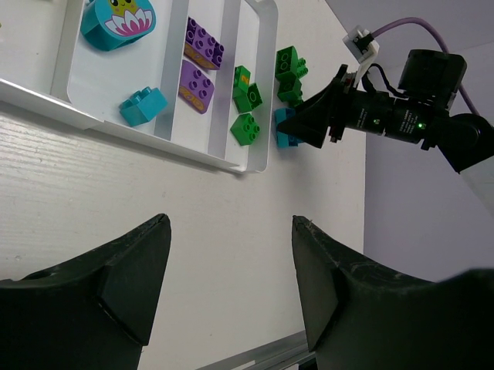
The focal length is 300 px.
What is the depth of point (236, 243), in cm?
42.5
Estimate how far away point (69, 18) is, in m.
0.253
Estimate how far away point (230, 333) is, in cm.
41.2
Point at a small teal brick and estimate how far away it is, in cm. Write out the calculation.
Pixel: (147, 103)
Endpoints: (125, 120), (161, 92)
Apparent size = sqrt((161 - 125)^2 + (120 - 92)^2) = 46 px
True size ≈ 4.4 cm
Distance = focal length * true size / apparent size = 300 * 4.4 / 46 = 28.7 cm
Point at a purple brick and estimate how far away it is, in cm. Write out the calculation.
Pixel: (196, 89)
Endpoints: (182, 97), (205, 75)
Apparent size = sqrt((205 - 182)^2 + (97 - 75)^2) = 32 px
True size ≈ 3.8 cm
Distance = focal length * true size / apparent size = 300 * 3.8 / 32 = 35.6 cm
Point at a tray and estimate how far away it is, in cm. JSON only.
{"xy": [78, 71], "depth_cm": 26.5}
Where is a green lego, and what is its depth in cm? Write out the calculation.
Pixel: (245, 129)
Endpoints: (237, 118), (253, 141)
Apparent size = sqrt((253 - 237)^2 + (141 - 118)^2) = 28 px
True size ≈ 3.9 cm
Distance = focal length * true size / apparent size = 300 * 3.9 / 28 = 41.8 cm
